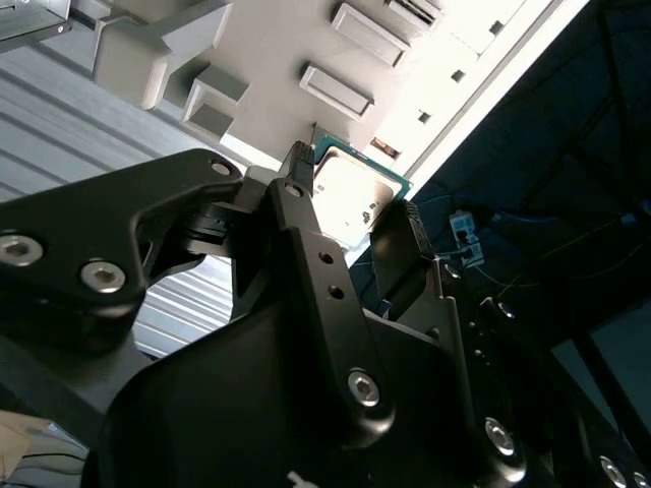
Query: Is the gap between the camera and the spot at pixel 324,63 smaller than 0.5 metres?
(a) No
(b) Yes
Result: b
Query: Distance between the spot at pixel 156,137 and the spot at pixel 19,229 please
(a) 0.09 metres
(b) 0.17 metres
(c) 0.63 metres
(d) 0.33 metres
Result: d
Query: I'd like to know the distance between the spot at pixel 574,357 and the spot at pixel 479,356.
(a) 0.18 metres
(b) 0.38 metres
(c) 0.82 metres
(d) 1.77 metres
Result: d
